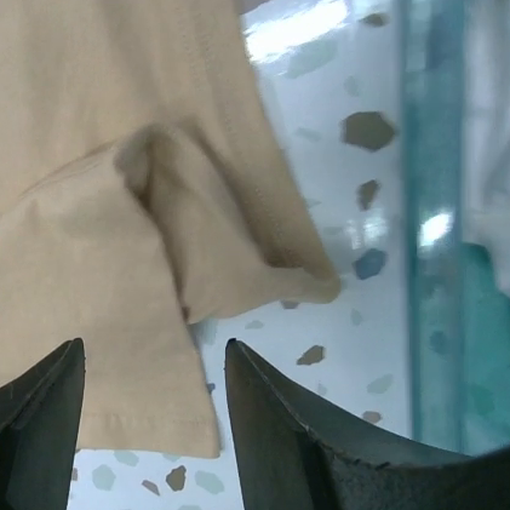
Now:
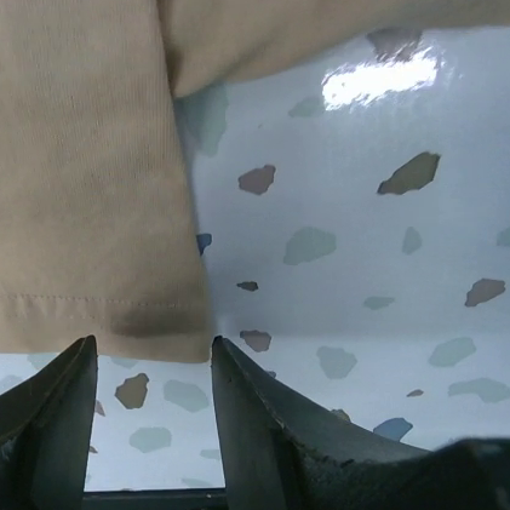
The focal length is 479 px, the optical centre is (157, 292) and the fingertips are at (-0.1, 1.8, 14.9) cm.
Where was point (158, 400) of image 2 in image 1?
[192, 485]
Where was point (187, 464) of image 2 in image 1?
out of view
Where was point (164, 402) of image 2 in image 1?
[196, 487]
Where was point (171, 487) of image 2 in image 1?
out of view
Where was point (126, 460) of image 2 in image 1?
out of view
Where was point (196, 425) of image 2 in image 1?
[218, 505]
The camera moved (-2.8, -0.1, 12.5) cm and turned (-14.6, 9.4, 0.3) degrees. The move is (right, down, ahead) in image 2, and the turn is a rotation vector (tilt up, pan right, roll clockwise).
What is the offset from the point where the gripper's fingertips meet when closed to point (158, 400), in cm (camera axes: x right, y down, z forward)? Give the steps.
Same point in image 1: (192, 485)
Lens distortion: small
Without the rotation = (192, 485) rotated by (14.6, -9.4, -0.3) degrees = (114, 354)
Parallax in y = 354 - 400 = -46 px
Pixels from centre = 354 - 292 = 62 px
Depth = (focal length * move down - pixels from centre * move ahead) / parallax = (479 * (-0.1) - 62 * 12.5) / (-46) = (-47.9 - 775) / (-46) = -822.9 / (-46) = 17.9 cm
Right of the camera = (x - centre x) * depth / focal length = (158 - 157) * 17.9 / 479 = 0.0 cm
Down from the camera = (y - centre y) * depth / focal length = (400 - 292) * 17.9 / 479 = 4.0 cm
From the fingertips = (right, down, depth) - fingertips = (0.0, 4.0, 17.9) - (-0.1, 1.8, 14.9) = (0.1, 2.2, 3.0) cm
Between the fingers? no
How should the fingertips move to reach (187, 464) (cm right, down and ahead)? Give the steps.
Same point in image 1: out of view, so can't triangulate
Depth by eye ~ 20.2 cm
Right of the camera = (x - centre x) * depth / focal length = (187 - 157) * 20.2 / 479 = 1.3 cm
Down from the camera = (y - centre y) * depth / focal length = (464 - 292) * 20.2 / 479 = 7.3 cm
From the fingertips = (right, down, depth) - fingertips = (1.3, 7.3, 20.2) - (-0.1, 1.8, 14.9) = (1.4, 5.5, 5.3) cm
Between the fingers? no
